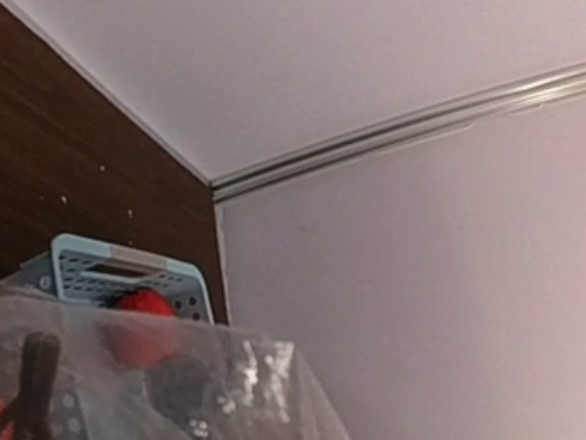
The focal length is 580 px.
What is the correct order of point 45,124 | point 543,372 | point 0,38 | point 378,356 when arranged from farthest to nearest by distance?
1. point 378,356
2. point 543,372
3. point 45,124
4. point 0,38

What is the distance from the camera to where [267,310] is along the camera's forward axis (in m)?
0.795

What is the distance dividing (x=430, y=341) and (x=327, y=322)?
14.0cm

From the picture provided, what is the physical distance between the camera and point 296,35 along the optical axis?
638mm

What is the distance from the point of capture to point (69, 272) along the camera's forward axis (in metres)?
0.393

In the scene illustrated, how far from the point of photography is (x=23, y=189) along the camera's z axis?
44.2cm

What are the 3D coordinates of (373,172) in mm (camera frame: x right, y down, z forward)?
(117, -69, 832)

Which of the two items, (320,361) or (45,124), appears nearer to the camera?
(45,124)

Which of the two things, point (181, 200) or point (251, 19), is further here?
point (181, 200)

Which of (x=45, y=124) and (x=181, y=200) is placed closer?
(x=45, y=124)

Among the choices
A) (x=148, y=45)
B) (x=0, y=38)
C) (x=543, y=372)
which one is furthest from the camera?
(x=543, y=372)

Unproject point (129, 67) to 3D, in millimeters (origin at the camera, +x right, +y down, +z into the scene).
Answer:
(-185, -173, 625)

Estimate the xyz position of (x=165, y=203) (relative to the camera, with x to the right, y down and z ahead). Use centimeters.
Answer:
(-15.3, -2.1, 68.8)

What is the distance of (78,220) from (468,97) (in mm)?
566

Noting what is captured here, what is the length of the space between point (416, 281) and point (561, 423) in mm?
266

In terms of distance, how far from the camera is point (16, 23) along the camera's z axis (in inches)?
19.09

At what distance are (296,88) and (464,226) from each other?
290 mm

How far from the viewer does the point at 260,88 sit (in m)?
0.708

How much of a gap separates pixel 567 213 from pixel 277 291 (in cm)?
41.5

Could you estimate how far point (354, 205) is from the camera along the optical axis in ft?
2.692

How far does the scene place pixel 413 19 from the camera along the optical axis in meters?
0.646

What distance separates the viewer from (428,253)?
0.761 m

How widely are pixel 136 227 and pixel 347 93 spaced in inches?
12.99
